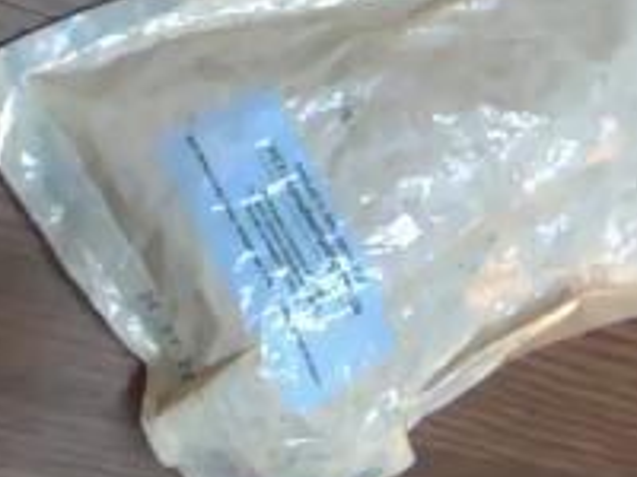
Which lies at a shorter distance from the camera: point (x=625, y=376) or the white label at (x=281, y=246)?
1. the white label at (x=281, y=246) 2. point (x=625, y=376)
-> 1
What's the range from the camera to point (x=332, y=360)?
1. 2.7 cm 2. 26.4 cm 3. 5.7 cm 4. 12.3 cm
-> 2
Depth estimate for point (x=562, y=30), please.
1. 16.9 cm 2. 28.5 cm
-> 2
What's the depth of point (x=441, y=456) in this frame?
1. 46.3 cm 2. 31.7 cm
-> 2
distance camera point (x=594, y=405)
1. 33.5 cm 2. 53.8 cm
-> 1
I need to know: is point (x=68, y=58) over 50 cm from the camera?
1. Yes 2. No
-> 2
